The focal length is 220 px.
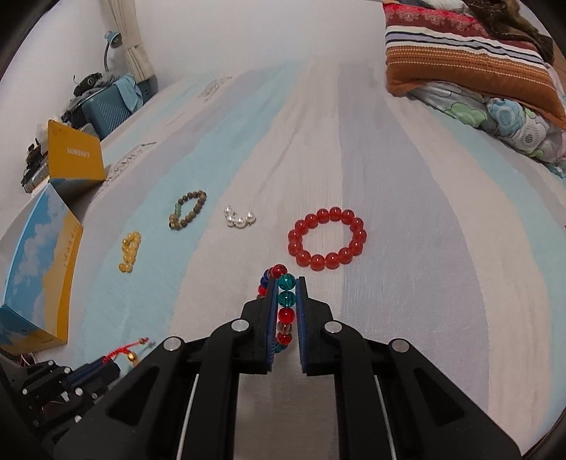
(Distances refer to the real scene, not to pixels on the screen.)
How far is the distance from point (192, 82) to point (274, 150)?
964 mm

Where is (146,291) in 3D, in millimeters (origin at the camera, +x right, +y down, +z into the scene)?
(-152, 65, 190)

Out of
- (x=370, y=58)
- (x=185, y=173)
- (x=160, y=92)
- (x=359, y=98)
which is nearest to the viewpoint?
(x=185, y=173)

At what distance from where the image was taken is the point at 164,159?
1.288ft

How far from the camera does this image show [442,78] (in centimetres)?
42.0

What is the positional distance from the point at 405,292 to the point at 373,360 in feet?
0.426

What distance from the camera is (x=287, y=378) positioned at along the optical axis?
136mm

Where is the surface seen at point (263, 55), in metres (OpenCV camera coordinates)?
(-0.130, -0.888, 0.831)

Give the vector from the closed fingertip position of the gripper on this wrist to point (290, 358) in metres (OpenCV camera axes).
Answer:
(0.000, 0.060, 0.016)

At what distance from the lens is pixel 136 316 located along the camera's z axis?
0.172 m

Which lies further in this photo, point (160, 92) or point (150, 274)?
point (160, 92)

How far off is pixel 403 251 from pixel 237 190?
213 millimetres

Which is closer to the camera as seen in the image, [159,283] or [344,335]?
[344,335]

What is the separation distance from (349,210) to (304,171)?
4.09 inches

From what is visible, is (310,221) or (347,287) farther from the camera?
(310,221)

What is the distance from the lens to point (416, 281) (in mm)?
173

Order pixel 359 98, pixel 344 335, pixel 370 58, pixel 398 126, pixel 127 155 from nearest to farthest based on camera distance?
pixel 344 335 < pixel 398 126 < pixel 127 155 < pixel 359 98 < pixel 370 58

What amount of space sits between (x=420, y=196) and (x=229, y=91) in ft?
2.579

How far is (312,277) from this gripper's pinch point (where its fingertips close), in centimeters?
6.3

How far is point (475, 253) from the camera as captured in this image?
0.583ft

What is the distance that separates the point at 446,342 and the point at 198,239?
26.8 centimetres

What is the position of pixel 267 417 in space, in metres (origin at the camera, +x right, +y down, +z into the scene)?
(-0.016, 0.137, 0.116)

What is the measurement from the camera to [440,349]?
0.424 feet

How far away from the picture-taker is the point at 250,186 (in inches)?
11.10

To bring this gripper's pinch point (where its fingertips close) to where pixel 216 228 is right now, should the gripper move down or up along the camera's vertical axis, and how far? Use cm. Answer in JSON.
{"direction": "up", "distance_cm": 4.0}

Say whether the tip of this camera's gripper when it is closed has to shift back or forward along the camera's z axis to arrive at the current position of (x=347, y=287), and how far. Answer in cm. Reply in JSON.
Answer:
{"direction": "forward", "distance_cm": 5.0}

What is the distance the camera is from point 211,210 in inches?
10.12
